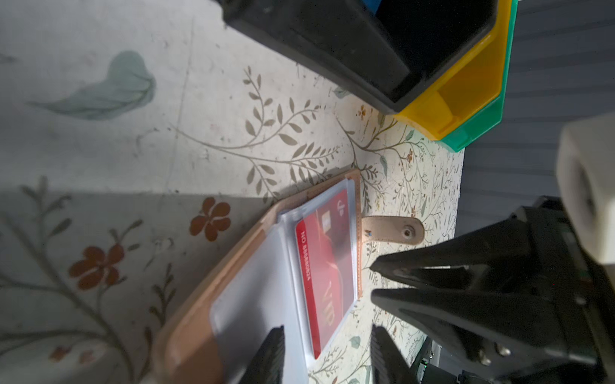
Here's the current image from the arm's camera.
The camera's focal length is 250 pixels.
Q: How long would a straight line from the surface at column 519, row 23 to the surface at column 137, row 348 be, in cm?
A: 83.1
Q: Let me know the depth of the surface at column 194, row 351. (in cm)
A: 8.0
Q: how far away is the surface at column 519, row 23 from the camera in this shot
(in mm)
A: 558
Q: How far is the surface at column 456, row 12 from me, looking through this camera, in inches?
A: 5.1
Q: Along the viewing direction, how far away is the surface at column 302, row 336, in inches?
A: 5.6
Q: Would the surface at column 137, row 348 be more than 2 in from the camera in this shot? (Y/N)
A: Y
